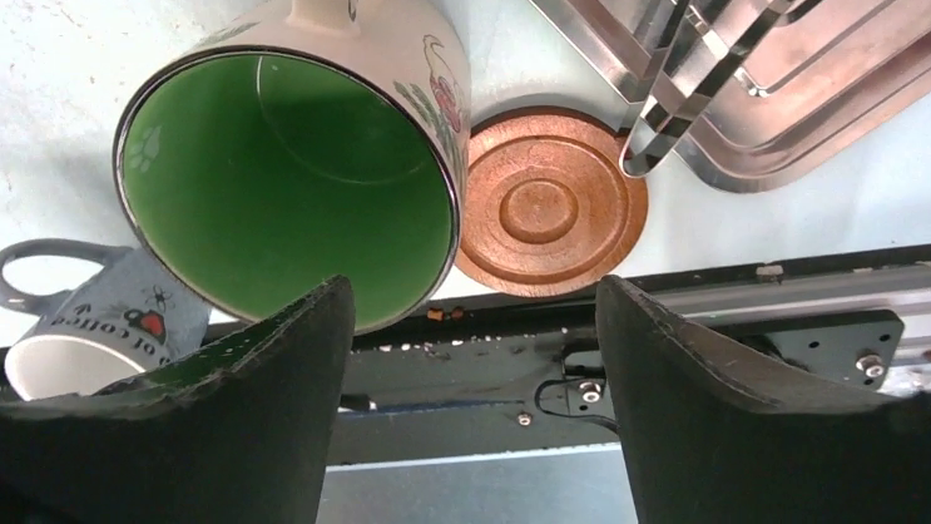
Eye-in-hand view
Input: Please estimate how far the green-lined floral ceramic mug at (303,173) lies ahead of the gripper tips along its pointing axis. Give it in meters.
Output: Close to 0.087 meters.
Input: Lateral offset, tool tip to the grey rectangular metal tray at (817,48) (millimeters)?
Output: Best guess: 152 millimeters right.
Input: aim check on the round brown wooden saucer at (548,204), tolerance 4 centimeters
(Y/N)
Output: N
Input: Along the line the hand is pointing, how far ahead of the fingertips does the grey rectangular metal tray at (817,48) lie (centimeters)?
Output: Approximately 12.8 centimeters.
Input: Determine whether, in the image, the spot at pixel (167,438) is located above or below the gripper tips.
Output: The spot at pixel (167,438) appears below the gripper tips in the image.
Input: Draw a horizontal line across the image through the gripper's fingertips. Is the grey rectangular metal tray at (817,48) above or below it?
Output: In the image, the grey rectangular metal tray at (817,48) is above the gripper's fingertips.
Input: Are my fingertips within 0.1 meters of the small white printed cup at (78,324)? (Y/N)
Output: N
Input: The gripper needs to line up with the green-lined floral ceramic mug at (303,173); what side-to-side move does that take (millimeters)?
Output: 75 millimeters left to line up with the green-lined floral ceramic mug at (303,173).
